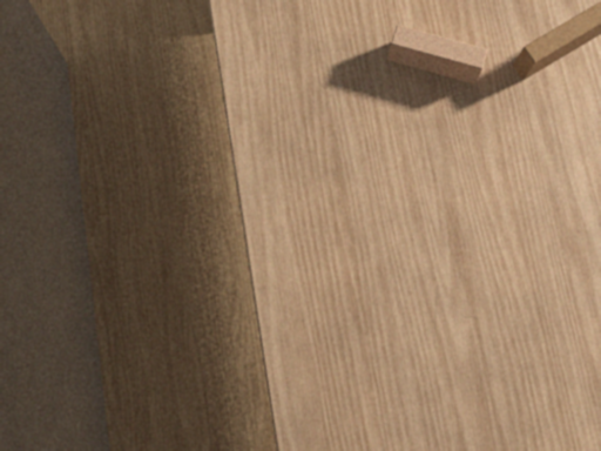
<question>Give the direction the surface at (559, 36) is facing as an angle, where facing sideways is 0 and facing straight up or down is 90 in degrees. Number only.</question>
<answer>90</answer>
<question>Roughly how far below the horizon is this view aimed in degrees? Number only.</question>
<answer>77</answer>
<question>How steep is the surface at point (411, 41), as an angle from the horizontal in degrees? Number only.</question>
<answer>2</answer>
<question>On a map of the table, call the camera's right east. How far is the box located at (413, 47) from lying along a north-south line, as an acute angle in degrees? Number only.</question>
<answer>75</answer>
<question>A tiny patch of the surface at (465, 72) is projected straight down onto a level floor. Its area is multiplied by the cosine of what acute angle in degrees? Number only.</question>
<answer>90</answer>
